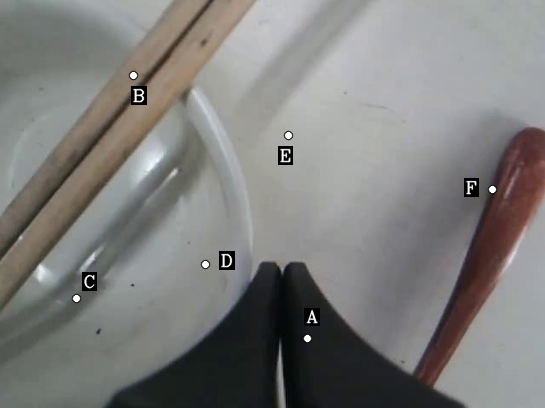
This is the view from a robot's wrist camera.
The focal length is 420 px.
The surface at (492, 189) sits six inches from the camera.
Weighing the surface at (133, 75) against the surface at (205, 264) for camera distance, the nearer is the surface at (133, 75).
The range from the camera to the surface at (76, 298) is seven inches.
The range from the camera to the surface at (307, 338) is three inches.
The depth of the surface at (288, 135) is six inches.
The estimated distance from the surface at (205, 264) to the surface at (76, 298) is two inches.
